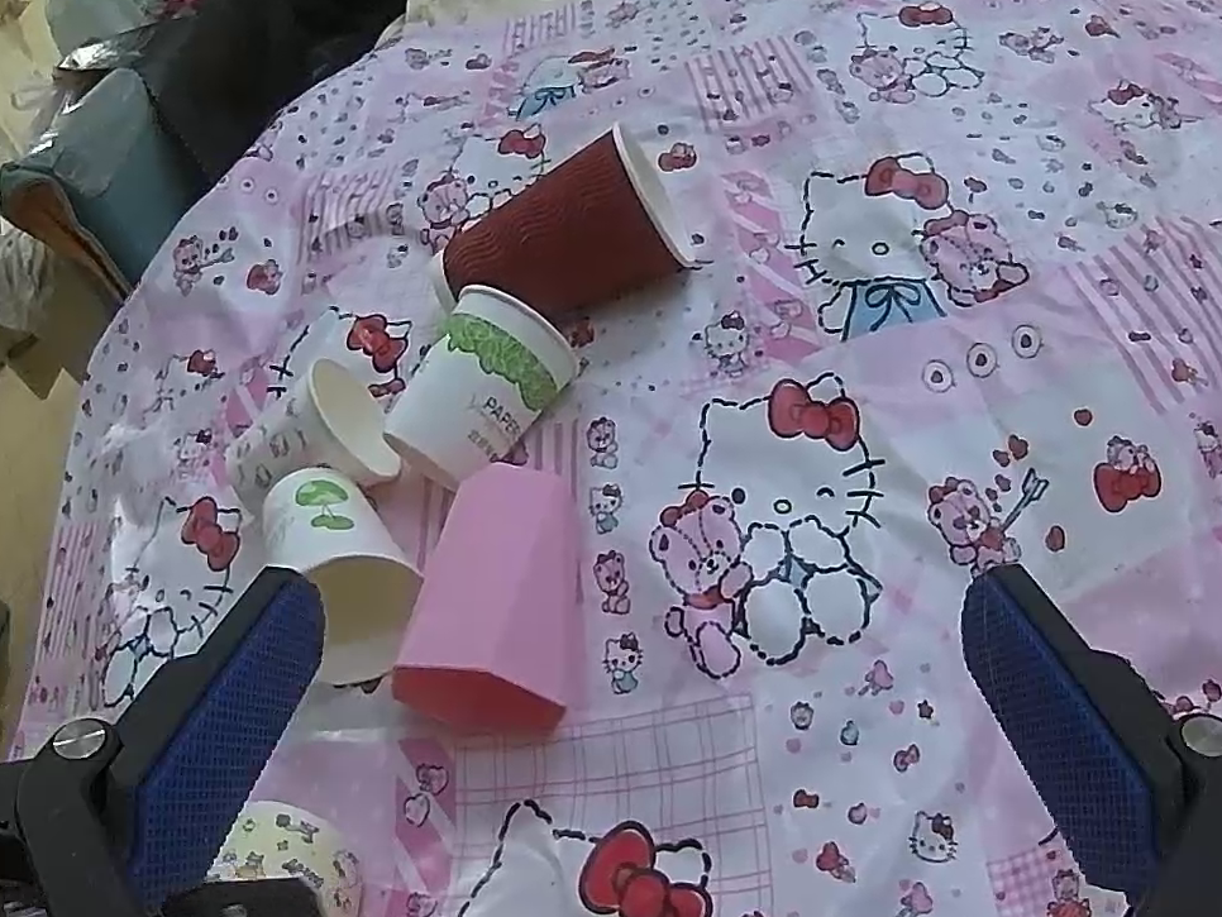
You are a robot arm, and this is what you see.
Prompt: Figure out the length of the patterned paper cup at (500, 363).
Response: 9.0 centimeters

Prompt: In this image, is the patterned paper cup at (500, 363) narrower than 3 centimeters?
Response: no

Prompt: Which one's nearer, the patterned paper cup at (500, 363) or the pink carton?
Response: the pink carton

